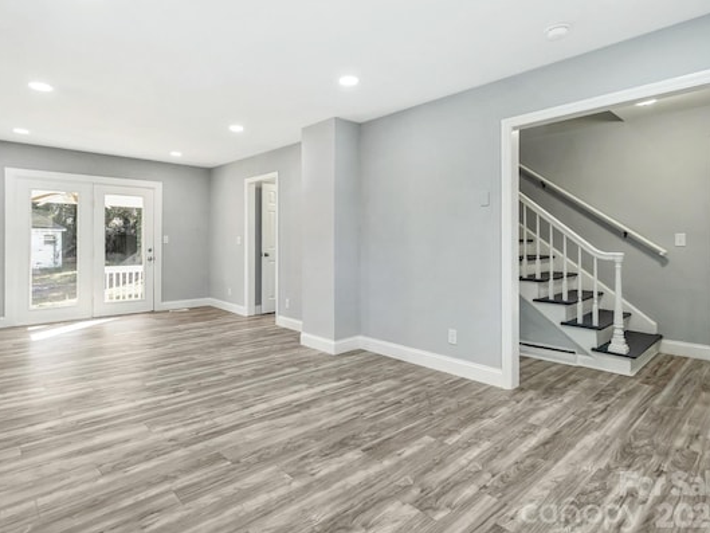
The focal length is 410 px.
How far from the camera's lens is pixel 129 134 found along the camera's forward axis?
506 cm

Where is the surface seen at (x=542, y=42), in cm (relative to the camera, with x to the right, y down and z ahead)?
(125, -150, 286)

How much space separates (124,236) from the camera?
648cm

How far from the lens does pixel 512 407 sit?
310 centimetres

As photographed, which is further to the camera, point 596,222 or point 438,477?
point 596,222

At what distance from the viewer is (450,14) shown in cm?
249

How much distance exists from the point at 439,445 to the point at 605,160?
166 inches

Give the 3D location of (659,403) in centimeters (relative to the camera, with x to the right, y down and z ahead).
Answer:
(226, 102, 325)

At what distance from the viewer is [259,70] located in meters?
3.21

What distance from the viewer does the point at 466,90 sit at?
3.69m

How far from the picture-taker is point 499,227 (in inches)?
137

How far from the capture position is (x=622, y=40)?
285 cm

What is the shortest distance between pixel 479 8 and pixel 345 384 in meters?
2.84

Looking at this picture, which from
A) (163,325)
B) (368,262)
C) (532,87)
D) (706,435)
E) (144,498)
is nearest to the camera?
(144,498)

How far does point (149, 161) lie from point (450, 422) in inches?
247

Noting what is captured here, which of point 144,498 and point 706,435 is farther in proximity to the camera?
point 706,435

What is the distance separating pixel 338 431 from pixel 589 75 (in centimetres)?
298

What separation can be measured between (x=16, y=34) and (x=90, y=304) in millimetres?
4566

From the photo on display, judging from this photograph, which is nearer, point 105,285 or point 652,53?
point 652,53

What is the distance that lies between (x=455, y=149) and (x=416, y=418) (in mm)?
2334

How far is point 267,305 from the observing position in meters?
6.85

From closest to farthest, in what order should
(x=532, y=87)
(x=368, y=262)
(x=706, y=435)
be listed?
(x=706, y=435) < (x=532, y=87) < (x=368, y=262)

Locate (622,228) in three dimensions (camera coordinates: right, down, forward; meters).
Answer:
(2.98, -0.42, 4.86)
